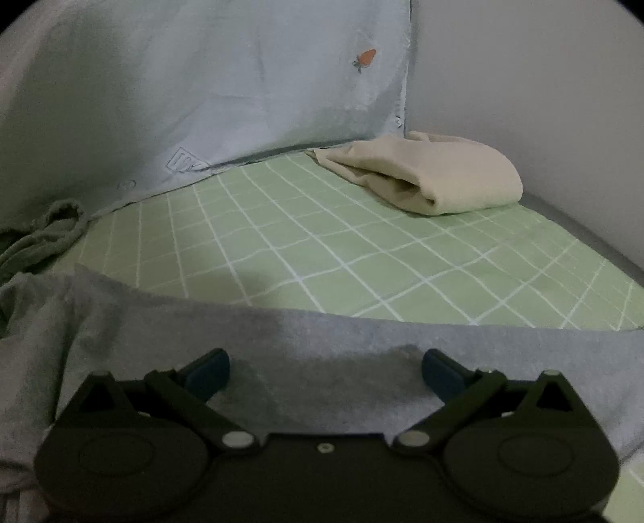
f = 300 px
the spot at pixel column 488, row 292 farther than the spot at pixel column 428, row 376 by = 0.069 metres
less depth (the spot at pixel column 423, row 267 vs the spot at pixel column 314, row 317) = the spot at pixel column 314, row 317
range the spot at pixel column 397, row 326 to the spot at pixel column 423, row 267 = 0.067 metres
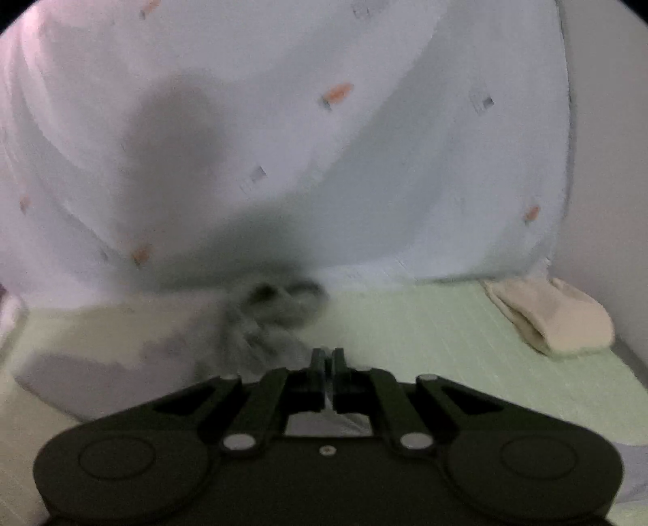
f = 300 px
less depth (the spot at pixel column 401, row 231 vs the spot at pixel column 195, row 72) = the spot at pixel column 195, row 72
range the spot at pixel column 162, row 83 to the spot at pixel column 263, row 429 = 0.556 metres
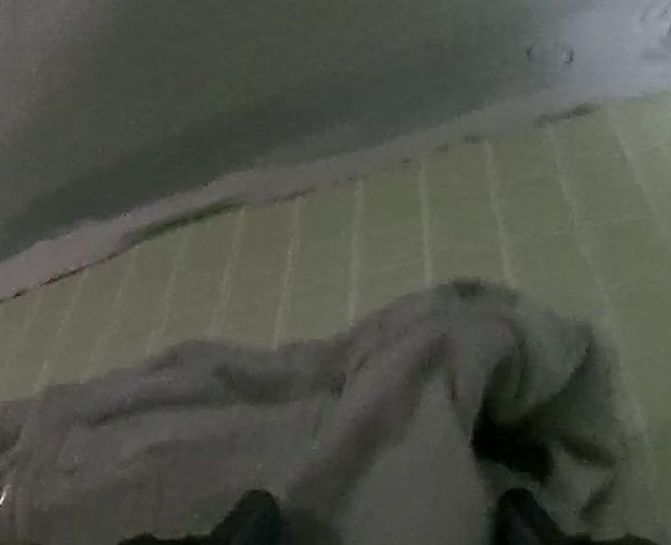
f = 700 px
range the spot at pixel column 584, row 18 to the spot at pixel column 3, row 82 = 0.370 metres
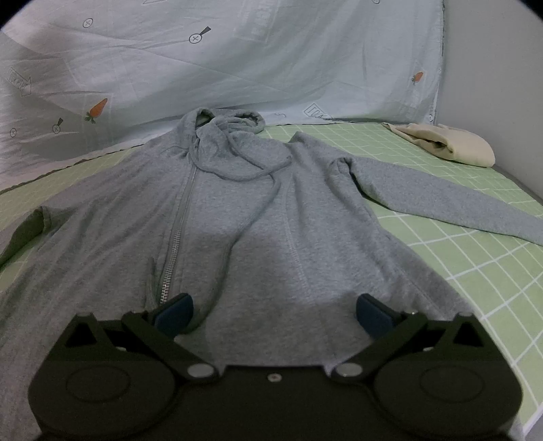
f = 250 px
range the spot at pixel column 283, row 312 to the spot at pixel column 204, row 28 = 0.548 metres
